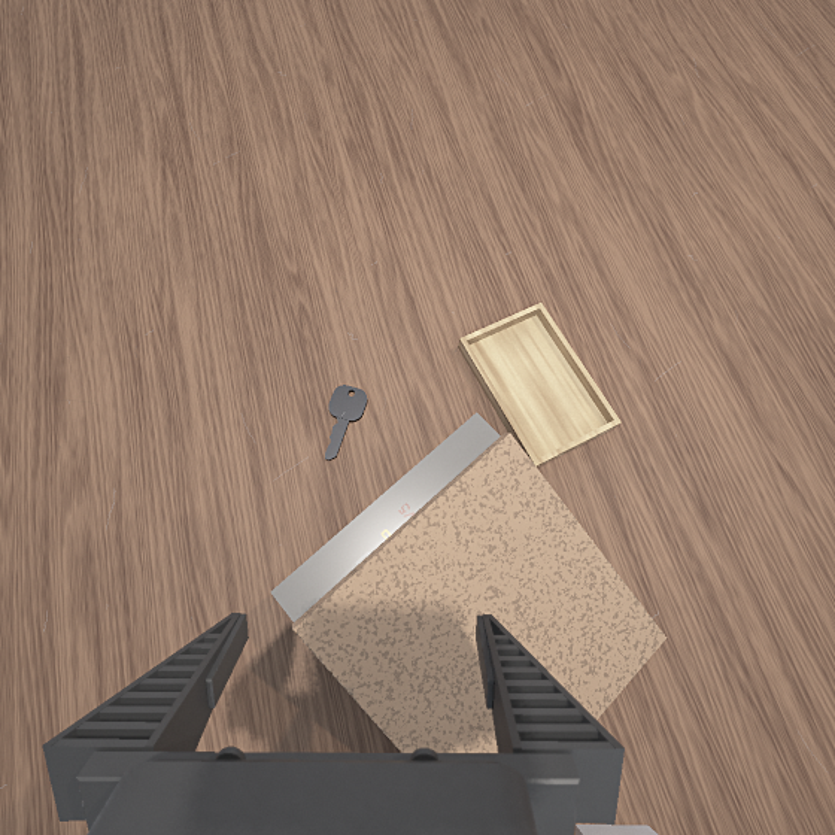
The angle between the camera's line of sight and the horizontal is 70 degrees.
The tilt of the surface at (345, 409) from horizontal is 1 degree.
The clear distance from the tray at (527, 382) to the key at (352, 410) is 6cm.
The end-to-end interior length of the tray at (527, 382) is 8cm.
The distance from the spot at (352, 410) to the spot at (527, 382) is 10cm.
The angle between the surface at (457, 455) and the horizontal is 0 degrees.
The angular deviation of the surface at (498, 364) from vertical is 90 degrees.
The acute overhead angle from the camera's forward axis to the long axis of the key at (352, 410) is 12 degrees.
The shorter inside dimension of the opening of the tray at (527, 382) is 5cm.
